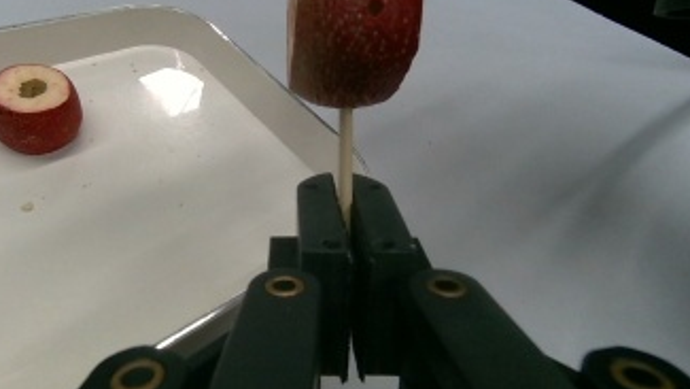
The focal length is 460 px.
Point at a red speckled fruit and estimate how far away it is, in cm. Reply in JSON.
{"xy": [30, 105], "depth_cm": 15.2}
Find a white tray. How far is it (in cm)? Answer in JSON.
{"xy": [30, 264], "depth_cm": 13.5}
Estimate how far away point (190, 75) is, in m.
0.21
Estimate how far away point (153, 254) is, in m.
0.15
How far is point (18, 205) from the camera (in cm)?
14.8
